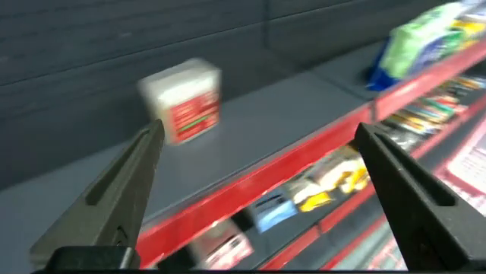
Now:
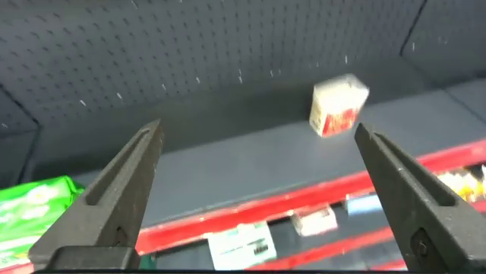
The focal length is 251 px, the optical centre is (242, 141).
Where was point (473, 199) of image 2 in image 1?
hidden
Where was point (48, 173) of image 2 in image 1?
out of view
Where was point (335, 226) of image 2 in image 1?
[249, 250]
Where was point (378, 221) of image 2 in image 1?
[293, 230]
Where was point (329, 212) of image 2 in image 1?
[238, 236]
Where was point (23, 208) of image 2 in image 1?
out of view
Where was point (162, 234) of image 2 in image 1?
out of view
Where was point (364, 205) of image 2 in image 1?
[274, 217]
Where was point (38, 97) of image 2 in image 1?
out of view
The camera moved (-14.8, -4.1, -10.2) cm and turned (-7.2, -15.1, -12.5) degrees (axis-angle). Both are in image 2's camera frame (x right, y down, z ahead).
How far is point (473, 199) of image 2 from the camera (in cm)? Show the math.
Same point in image 1: hidden, so can't triangulate
Depth ≈ 77.3 cm
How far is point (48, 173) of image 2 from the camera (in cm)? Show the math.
Same point in image 1: out of view, so can't triangulate
Depth ≈ 46.8 cm
